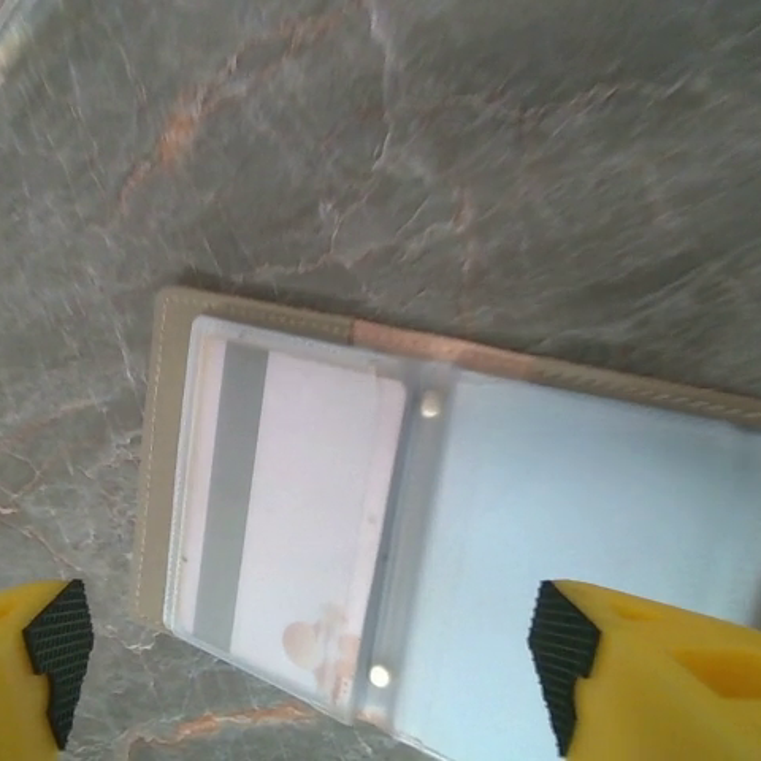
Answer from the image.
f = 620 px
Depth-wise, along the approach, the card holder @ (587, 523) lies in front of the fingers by 3.3 cm.
